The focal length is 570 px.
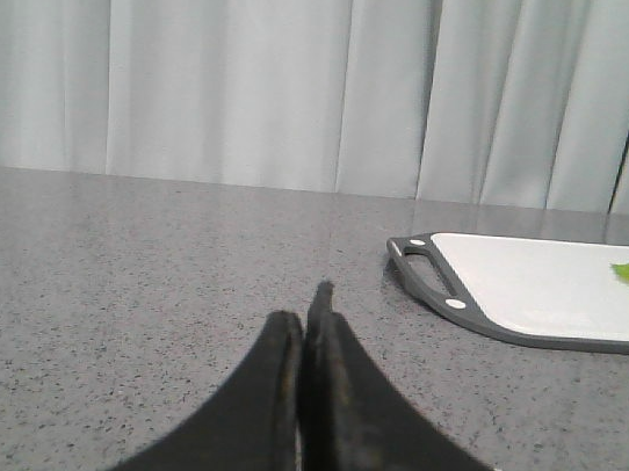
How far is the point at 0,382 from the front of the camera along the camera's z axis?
11.97 inches

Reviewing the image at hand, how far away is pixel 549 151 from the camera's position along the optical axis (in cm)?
80.1

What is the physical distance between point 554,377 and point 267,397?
32.2 cm

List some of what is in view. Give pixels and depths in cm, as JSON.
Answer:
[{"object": "cutting board", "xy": [542, 290], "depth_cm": 48.4}]

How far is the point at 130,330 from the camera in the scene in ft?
1.213

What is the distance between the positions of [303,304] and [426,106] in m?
0.437

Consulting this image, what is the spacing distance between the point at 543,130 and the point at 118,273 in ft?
1.983

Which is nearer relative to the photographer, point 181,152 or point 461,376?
point 461,376

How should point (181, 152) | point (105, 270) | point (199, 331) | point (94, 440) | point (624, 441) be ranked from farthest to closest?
1. point (181, 152)
2. point (105, 270)
3. point (199, 331)
4. point (624, 441)
5. point (94, 440)

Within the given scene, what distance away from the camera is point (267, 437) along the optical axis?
72 millimetres

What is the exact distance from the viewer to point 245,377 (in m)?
0.092

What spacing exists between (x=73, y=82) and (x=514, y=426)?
0.679 metres

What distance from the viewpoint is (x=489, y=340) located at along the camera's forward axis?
0.399m

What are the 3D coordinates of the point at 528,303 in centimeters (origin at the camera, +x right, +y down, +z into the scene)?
(16.9, 5.3, 45.2)

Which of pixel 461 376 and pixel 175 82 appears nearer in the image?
pixel 461 376

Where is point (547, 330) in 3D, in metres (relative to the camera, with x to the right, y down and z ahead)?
(0.164, 0.067, 0.407)

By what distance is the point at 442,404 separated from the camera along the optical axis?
319 millimetres

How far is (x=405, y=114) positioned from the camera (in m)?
0.768
